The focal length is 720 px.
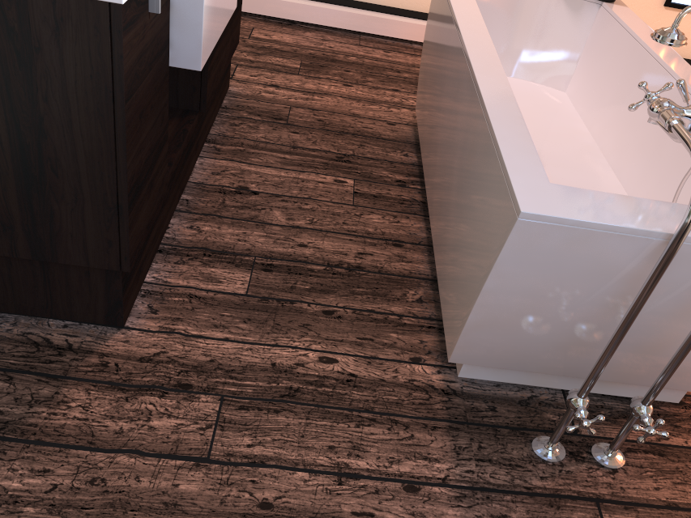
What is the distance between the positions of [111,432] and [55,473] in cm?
15

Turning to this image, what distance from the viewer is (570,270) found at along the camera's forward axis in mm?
1456

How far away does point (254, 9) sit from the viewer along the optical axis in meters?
4.29

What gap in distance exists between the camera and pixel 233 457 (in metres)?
1.61

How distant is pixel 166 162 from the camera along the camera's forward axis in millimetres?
2007

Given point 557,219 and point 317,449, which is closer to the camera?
point 557,219

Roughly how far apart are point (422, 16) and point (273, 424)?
11.0ft

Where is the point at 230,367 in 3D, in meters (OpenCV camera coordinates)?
(-0.29, 0.28, 1.84)

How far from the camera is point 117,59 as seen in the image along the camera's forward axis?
142 centimetres

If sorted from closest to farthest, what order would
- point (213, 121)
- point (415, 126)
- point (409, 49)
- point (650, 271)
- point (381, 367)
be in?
point (650, 271) < point (381, 367) < point (213, 121) < point (415, 126) < point (409, 49)

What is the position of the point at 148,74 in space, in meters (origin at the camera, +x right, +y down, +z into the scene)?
(-0.44, -0.42, 1.65)

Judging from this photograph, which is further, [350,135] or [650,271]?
[350,135]

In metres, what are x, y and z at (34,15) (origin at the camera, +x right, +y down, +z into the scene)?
(-0.58, -0.45, 1.38)

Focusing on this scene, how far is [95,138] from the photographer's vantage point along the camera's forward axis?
1.53 meters

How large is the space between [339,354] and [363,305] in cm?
24

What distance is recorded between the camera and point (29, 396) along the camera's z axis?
1.67 meters

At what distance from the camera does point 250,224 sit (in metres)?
2.41

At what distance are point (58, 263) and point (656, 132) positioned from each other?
185 centimetres

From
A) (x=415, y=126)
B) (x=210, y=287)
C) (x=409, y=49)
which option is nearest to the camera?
(x=210, y=287)

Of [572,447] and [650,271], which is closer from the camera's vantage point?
[650,271]

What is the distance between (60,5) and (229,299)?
3.07 ft

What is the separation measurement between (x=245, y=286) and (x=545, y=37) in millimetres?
1867

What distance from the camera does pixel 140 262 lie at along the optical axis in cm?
198
